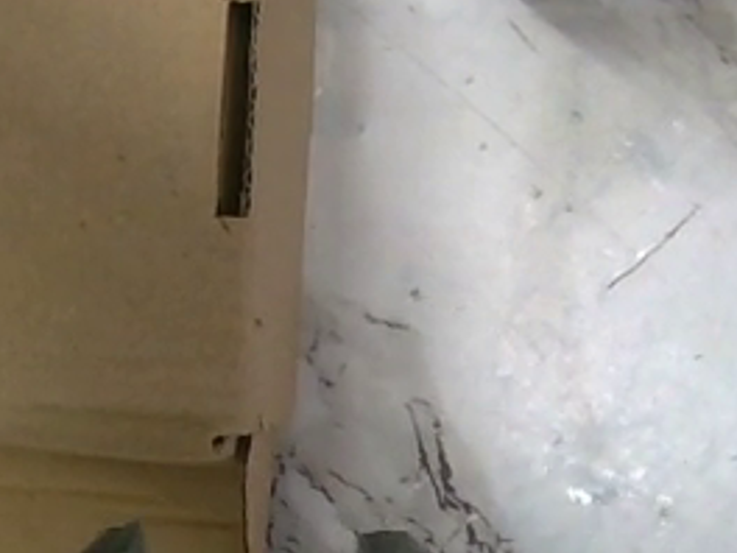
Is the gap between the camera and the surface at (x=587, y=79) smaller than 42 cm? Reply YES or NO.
YES.
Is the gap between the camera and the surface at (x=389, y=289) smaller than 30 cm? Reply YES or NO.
YES.
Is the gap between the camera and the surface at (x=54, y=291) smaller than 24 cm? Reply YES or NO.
YES.
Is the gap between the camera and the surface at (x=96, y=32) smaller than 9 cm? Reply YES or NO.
NO.
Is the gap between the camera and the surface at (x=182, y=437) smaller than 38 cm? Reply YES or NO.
YES.
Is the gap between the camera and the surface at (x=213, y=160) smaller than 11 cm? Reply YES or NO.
NO.
